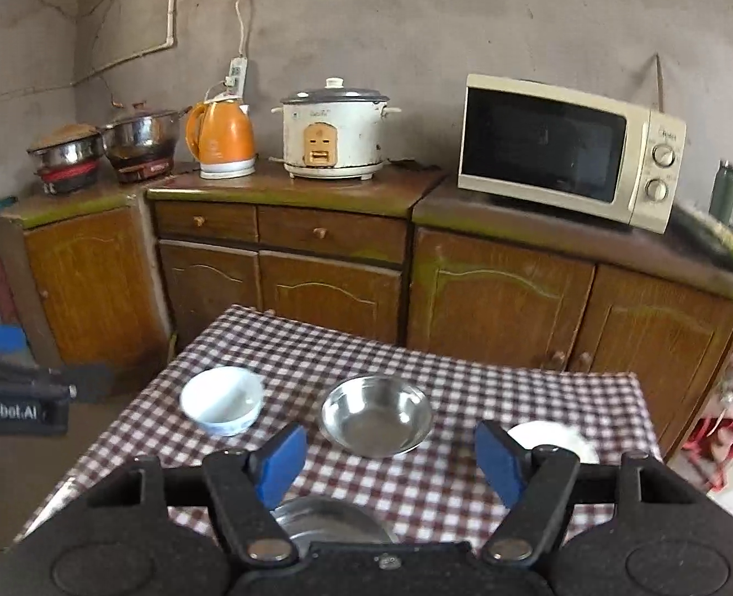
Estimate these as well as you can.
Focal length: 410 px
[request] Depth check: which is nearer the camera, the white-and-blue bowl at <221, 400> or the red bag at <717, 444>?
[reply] The white-and-blue bowl.
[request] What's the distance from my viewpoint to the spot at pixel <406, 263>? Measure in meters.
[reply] 0.882 meters.
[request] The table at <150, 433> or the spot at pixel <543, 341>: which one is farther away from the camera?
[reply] The spot at pixel <543, 341>.
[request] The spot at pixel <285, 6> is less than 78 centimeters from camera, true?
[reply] No.
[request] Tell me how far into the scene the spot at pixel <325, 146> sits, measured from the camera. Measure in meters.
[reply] 0.932 meters.
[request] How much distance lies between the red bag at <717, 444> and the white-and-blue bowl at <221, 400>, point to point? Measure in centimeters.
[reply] 133.0 centimeters.
